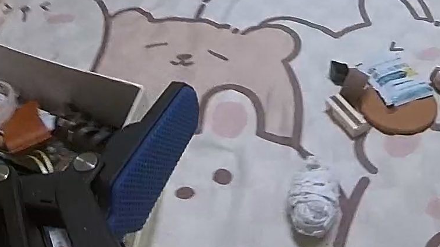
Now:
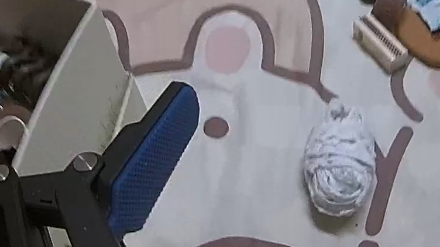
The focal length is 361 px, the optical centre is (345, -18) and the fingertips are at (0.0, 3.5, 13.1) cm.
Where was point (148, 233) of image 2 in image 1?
out of view
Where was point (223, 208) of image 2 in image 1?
[229, 231]
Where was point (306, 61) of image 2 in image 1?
[290, 129]
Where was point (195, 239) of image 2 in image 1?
out of view
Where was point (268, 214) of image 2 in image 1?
[261, 235]
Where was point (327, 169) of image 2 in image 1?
[304, 202]
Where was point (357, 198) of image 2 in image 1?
[324, 222]
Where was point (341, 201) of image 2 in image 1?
[313, 224]
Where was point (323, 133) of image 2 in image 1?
[301, 179]
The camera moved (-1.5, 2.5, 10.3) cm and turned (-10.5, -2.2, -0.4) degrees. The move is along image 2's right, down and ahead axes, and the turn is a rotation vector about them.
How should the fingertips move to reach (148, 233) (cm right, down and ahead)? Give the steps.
Match in image 1: out of view, so can't triangulate
Estimated depth ≈ 16.4 cm
Right of the camera ≈ -12.7 cm
Down from the camera ≈ 16.3 cm
From the fingertips = (right, down, depth) - fingertips = (-12.7, 16.3, 16.4) - (0.0, 3.5, 13.1) = (-12.7, 12.8, 3.3) cm
Between the fingers? no
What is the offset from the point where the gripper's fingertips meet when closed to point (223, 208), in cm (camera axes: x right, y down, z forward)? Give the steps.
Match in image 1: (229, 231)
Lens distortion: too large to triangulate
Estimated depth ≈ 19.3 cm
Right of the camera ≈ -8.0 cm
Down from the camera ≈ 14.9 cm
From the fingertips = (right, down, depth) - fingertips = (-8.0, 14.9, 19.3) - (0.0, 3.5, 13.1) = (-8.0, 11.4, 6.2) cm
Between the fingers? no
